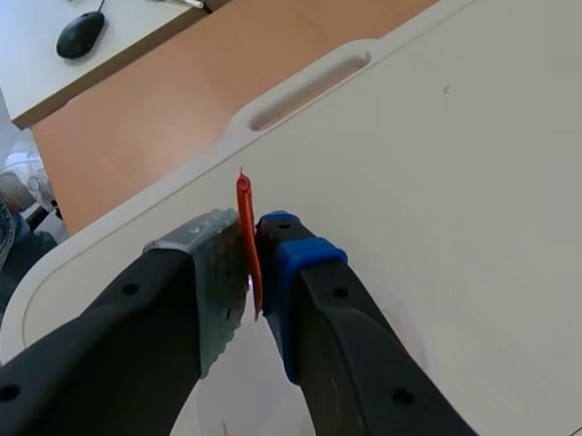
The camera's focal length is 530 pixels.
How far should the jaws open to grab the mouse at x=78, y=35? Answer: Around 0.055 metres.
